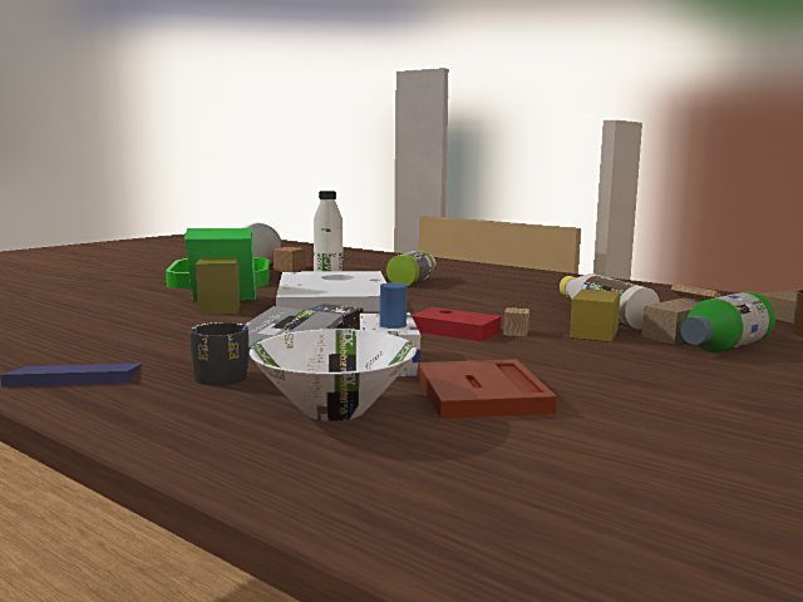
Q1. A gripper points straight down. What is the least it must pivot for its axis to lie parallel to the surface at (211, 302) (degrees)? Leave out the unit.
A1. 0

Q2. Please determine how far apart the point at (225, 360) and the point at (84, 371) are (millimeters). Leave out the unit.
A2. 133

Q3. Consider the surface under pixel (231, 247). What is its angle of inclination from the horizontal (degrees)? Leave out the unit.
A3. 62

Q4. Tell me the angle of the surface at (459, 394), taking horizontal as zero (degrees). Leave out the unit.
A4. 1

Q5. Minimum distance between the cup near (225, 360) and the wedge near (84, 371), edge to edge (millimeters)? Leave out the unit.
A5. 59

